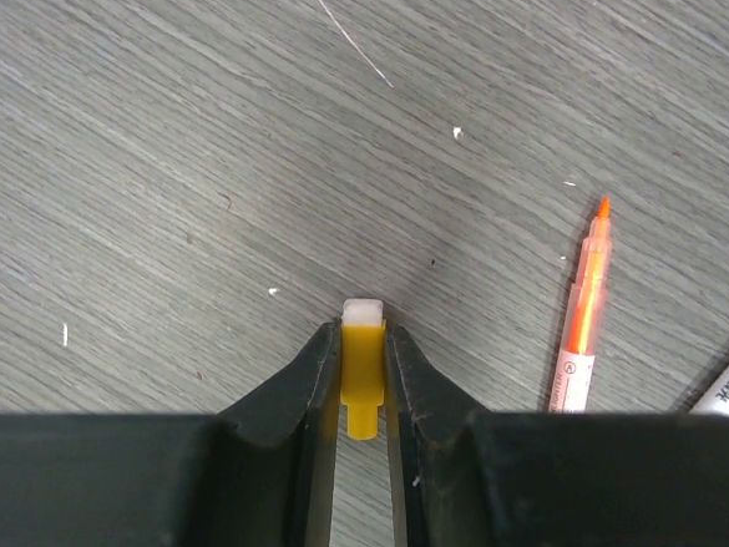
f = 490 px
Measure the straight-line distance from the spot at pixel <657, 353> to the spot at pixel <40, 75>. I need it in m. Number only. 0.206
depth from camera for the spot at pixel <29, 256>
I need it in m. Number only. 0.155
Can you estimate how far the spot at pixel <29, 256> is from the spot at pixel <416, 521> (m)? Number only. 0.150
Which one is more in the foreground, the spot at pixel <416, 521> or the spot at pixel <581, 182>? spot at pixel <416, 521>
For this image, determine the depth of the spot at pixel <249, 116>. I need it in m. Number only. 0.146
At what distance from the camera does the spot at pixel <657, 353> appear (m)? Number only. 0.148
